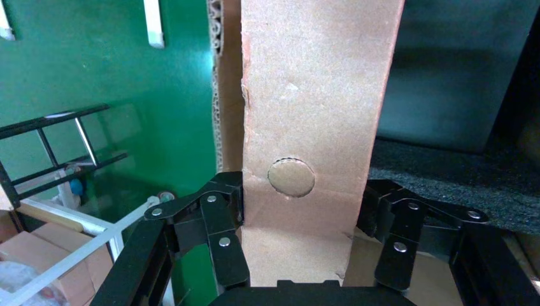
- Find the depth of the spot at pixel [298, 153]. Give it in centimeters.
= 12.2
- Find the distance between the small box at pixel [311, 96] and the camera. Give it in centimeters.
= 11.2
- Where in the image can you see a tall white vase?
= not found
- Please tell me the depth of the spot at pixel [2, 199] as seen from the camera. Give it in centimeters.
= 101.9
